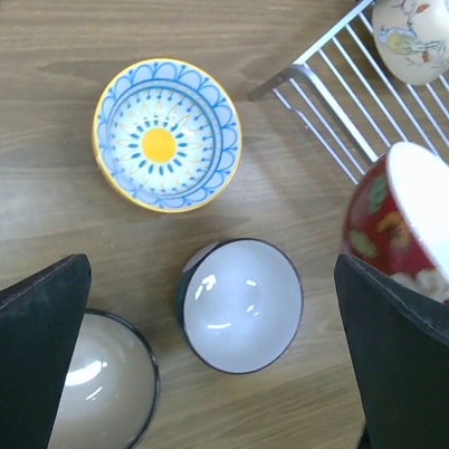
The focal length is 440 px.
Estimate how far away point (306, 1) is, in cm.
48.0
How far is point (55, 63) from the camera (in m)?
0.377
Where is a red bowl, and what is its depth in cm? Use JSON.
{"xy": [417, 222], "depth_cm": 20.9}
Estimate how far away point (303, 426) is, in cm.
45.9
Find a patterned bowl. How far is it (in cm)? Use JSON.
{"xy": [165, 124], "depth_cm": 39.0}
